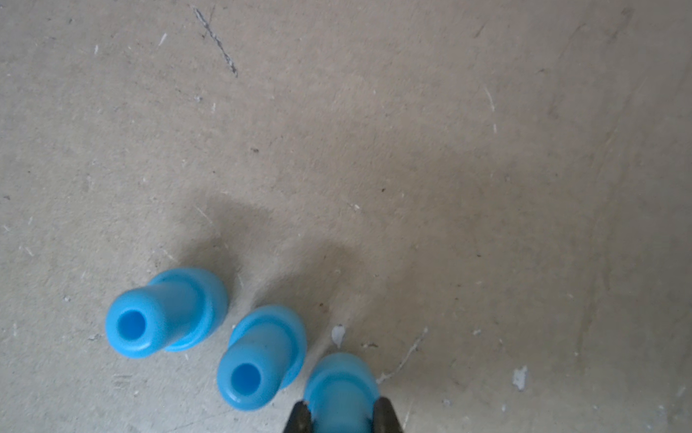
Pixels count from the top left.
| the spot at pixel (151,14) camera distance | 13.6cm |
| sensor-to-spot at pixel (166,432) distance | 11.9cm |
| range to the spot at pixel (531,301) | 13.1cm |
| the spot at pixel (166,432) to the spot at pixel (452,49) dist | 17.9cm |
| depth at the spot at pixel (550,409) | 12.7cm |
